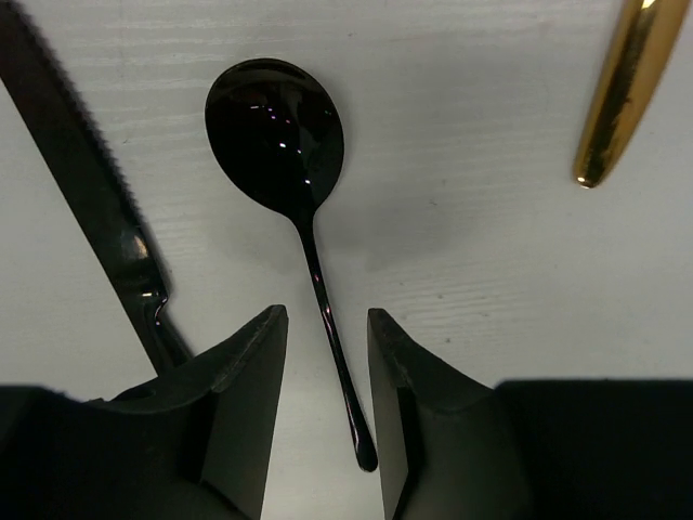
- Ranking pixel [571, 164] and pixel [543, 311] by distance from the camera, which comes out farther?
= pixel [543, 311]
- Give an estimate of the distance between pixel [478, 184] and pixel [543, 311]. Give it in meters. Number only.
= 0.069
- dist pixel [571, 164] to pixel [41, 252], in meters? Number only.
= 0.190
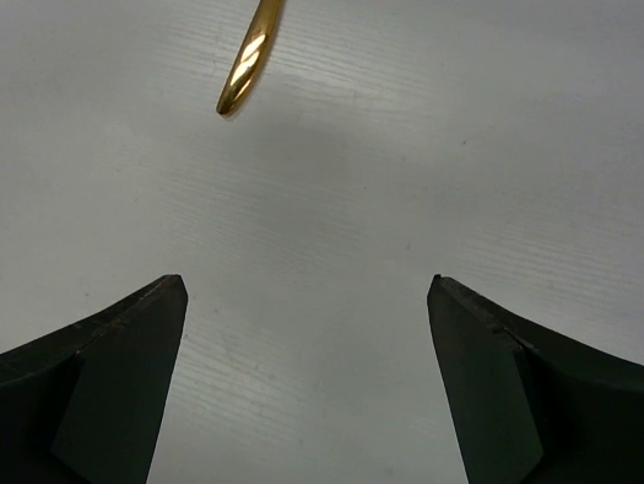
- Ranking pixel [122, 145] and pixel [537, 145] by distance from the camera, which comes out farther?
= pixel [122, 145]
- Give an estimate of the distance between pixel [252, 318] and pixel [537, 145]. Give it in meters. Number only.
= 0.197
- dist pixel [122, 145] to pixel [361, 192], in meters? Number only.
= 0.168
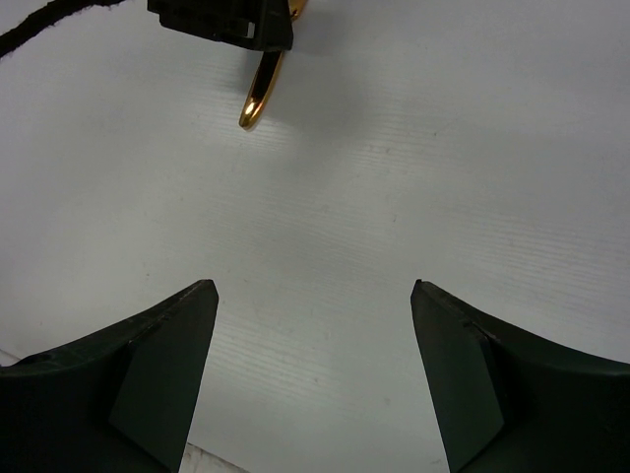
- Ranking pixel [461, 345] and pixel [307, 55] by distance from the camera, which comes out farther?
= pixel [307, 55]
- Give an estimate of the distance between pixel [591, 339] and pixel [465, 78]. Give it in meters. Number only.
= 0.194
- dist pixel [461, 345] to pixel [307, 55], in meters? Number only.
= 0.279
